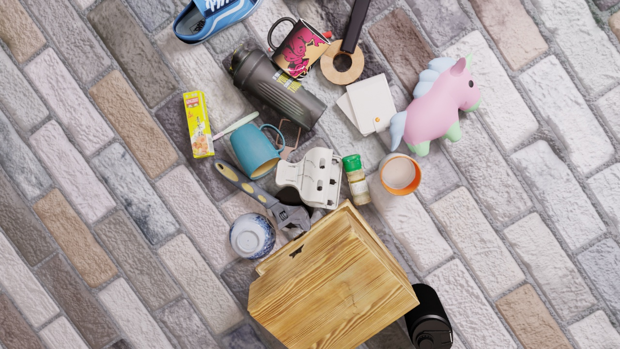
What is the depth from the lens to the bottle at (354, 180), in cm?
98.2
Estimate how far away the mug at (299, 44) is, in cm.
92.7
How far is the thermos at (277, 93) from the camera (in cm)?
95.3
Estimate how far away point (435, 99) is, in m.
0.850
